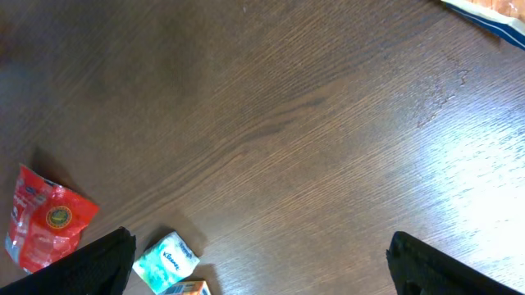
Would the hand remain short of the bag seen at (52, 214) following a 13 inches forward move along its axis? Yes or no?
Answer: no
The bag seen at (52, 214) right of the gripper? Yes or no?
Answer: no
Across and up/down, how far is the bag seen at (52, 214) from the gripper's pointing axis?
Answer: 10.7 inches to the left / 5.9 inches down
